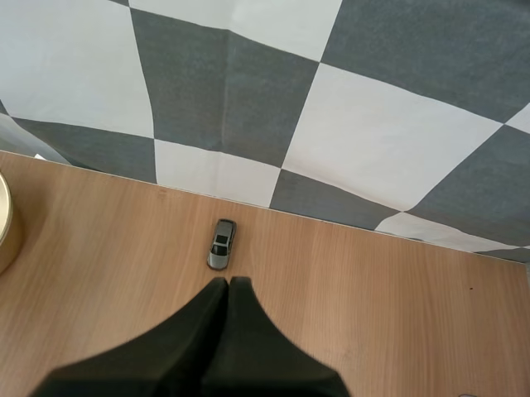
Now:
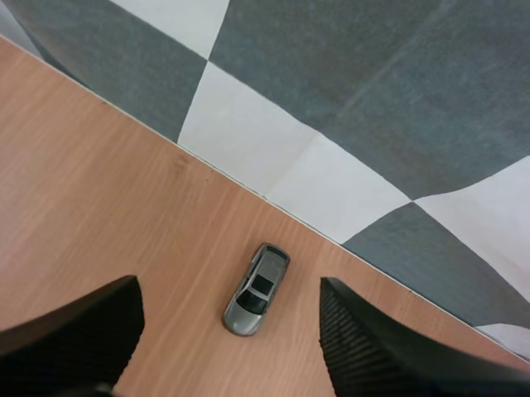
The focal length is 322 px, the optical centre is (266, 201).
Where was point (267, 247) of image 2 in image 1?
[220, 220]
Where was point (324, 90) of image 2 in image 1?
[208, 133]
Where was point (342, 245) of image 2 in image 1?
[269, 207]
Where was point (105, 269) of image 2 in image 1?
[140, 258]
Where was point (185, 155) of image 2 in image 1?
[163, 189]
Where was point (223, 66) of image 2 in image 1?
[162, 139]
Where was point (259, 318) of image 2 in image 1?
[226, 257]
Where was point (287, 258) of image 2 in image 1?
[233, 222]
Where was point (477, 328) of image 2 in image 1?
[375, 230]
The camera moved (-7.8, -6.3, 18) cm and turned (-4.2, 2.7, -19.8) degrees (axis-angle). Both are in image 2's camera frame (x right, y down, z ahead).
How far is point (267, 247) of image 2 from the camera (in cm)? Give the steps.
In image 1: (220, 220)
Lens distortion: small
With the camera's turn undone = (220, 220) rotated by (4.2, -2.7, 19.8) degrees = (205, 177)
Parallax in y = 177 - 247 = -70 px
Pixels from centre = 177 - 201 = -24 px
Depth = (focal length * move down - pixels from centre * move ahead) / parallax = (322 * (-6.3) - (-24) * 18) / (-70) = (-2028.6 - (-432)) / (-70) = -1596.6 / (-70) = 22.8 cm
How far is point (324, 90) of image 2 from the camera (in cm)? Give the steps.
In image 1: (208, 133)
Lens distortion: small
With the camera's turn undone = (208, 133) rotated by (4.2, -2.7, 19.8) degrees = (223, 89)
Parallax in x = 223 - 324 = -101 px
Pixels from centre = 223 - 266 = -43 px
Depth = (focal length * move right - pixels from centre * move ahead) / parallax = (322 * (-7.8) - (-43) * 18) / (-101) = (-2511.6 - (-774)) / (-101) = -1737.6 / (-101) = 17.2 cm
